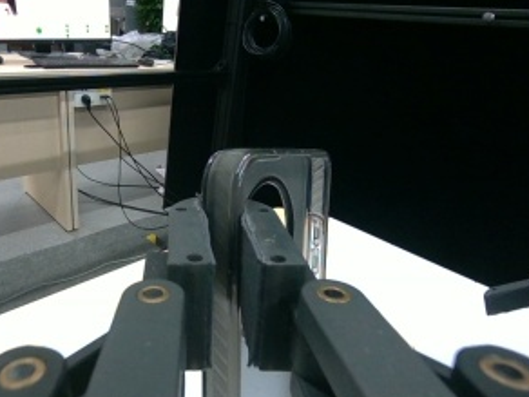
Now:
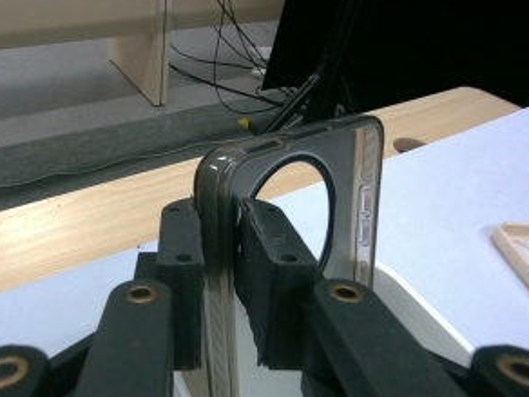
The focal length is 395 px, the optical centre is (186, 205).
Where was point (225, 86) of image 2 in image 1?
[134, 205]
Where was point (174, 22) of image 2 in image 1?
[78, 159]
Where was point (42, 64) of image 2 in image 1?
out of view
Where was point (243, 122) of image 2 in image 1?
[151, 238]
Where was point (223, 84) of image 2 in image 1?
[132, 204]
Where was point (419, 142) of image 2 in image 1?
hidden
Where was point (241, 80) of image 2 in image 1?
[149, 199]
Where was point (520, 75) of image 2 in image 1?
[347, 183]
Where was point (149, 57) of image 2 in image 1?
[59, 188]
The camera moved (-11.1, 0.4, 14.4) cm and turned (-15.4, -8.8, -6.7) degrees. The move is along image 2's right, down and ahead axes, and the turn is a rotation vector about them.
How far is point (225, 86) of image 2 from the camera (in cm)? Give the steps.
Same point in image 1: (134, 205)
Lens distortion: small
Without the rotation = (134, 205) rotated by (15.4, 8.8, 6.7) degrees = (201, 94)
Shift in x = 201 - 225 = -24 px
Pixels from centre = 201 - 186 = 15 px
Depth = (focal length · move right - pixels from centre · move ahead) / shift = (395 · (-11.1) - 15 · 14.4) / (-24) = (-4384.5 - 216) / (-24) = -4600.5 / (-24) = 191.7 cm
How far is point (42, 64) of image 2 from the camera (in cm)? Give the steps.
Same point in image 1: out of view, so can't triangulate
Estimated depth ≈ 198.2 cm
